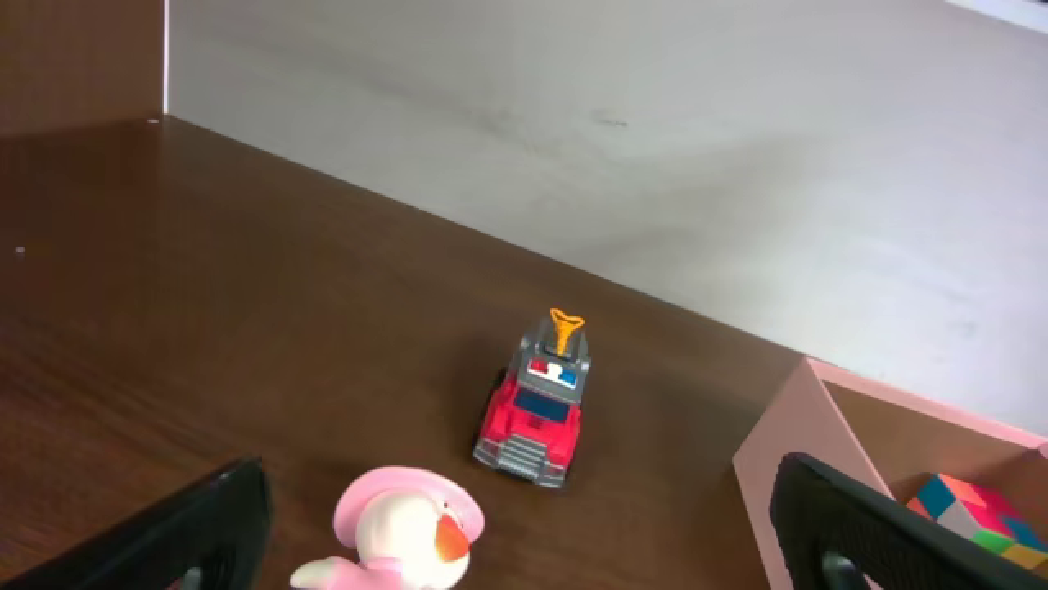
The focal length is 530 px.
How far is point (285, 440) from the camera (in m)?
0.30
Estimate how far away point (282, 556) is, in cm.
24.4
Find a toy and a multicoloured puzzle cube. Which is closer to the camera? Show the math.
Toy: at (533, 417), depth ≈ 31.3 cm
Multicoloured puzzle cube: at (966, 507), depth ≈ 35.8 cm
Depths: 31.3 < 35.8
Closer: toy
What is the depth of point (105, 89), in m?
0.57
